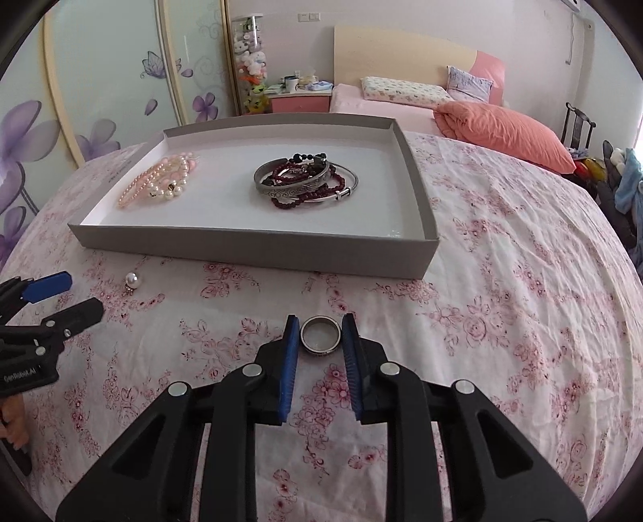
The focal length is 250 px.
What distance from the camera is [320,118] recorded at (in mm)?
264

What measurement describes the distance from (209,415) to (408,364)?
0.097 metres

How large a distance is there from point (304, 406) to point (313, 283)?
72 millimetres

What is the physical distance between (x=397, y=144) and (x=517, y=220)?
0.149 meters

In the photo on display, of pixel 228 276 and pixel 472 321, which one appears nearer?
pixel 472 321

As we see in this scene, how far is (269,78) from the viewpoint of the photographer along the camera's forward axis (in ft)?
5.562

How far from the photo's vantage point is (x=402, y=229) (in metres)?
0.174

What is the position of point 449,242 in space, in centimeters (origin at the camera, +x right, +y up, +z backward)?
(9.7, 1.4, -16.9)

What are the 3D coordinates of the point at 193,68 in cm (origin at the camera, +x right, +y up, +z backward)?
(-85.7, 129.1, -112.2)

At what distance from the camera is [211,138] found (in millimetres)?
286

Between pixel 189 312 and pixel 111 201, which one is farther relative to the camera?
pixel 111 201

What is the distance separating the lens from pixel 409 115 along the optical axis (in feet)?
3.925

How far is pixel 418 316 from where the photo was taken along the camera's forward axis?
0.436 ft

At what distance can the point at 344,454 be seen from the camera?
87 mm

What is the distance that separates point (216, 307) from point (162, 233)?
0.062 m

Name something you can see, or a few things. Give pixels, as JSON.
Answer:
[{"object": "silver ring", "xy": [320, 337]}]

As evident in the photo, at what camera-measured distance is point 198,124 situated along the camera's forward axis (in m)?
0.278

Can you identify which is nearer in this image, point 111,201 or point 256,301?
point 256,301
